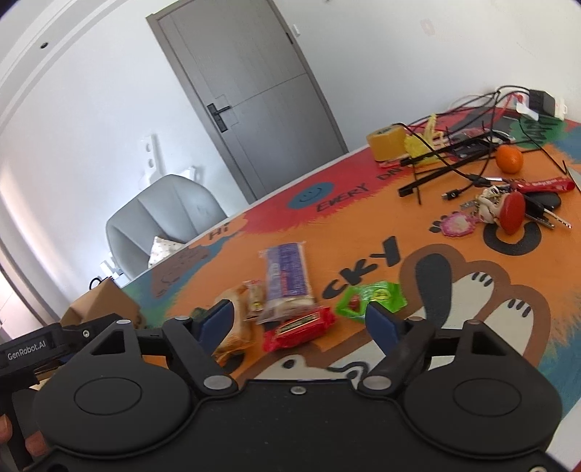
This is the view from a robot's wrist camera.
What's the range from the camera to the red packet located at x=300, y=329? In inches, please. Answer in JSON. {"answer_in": 9.0}
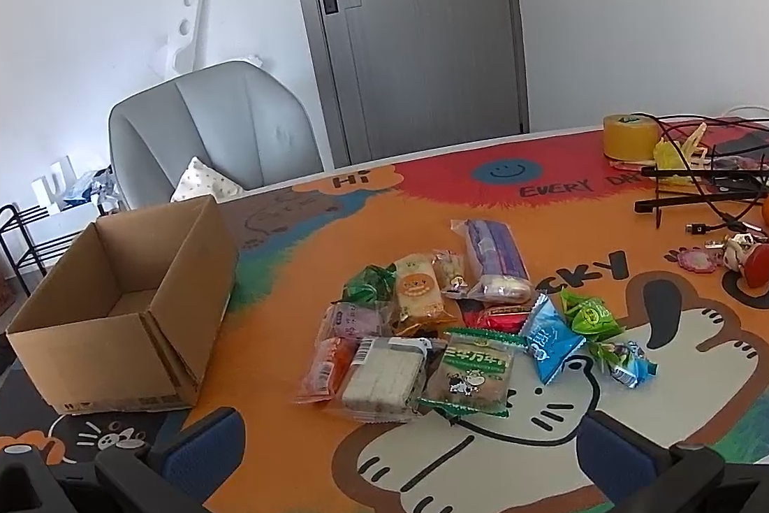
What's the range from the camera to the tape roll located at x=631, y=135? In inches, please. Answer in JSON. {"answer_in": 25.5}
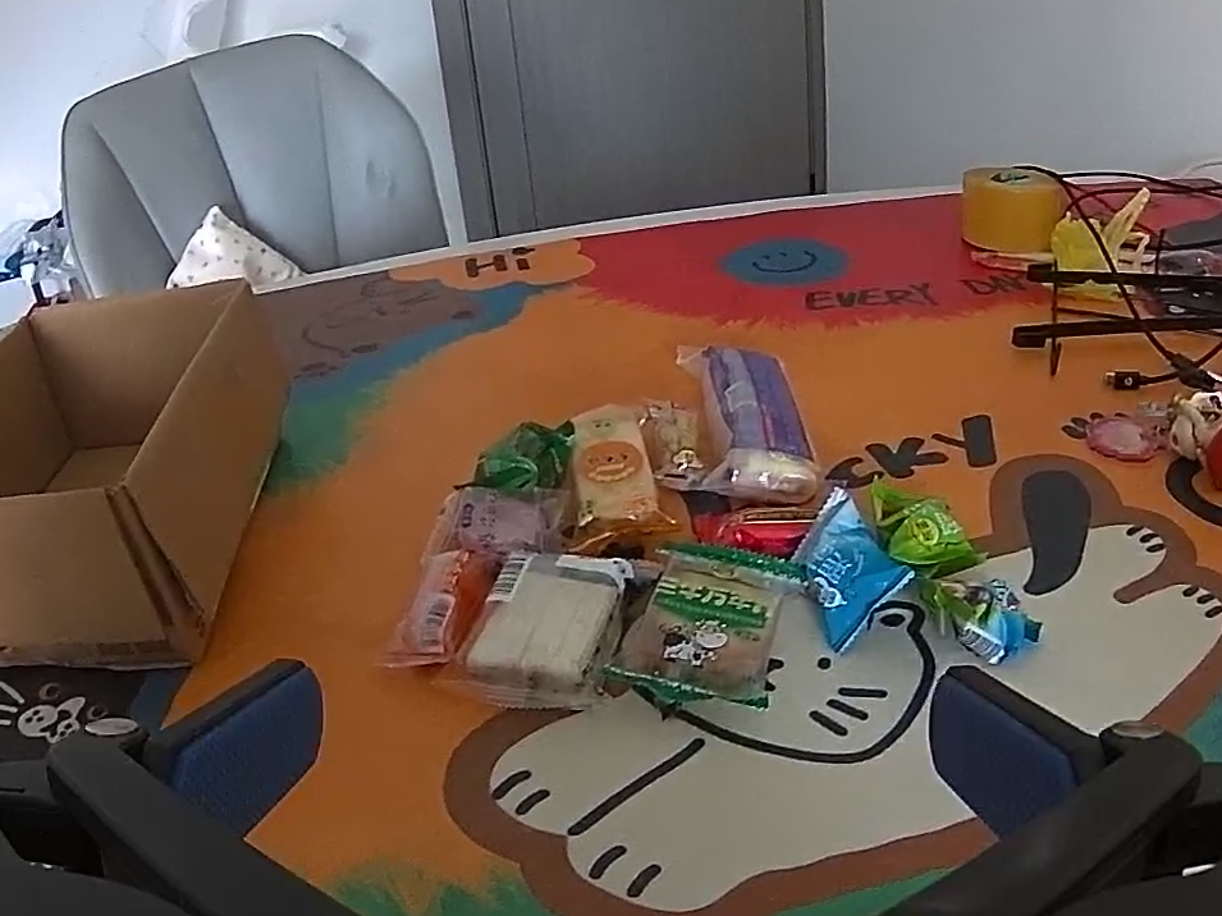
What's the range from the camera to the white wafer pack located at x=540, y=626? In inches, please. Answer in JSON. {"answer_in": 14.2}
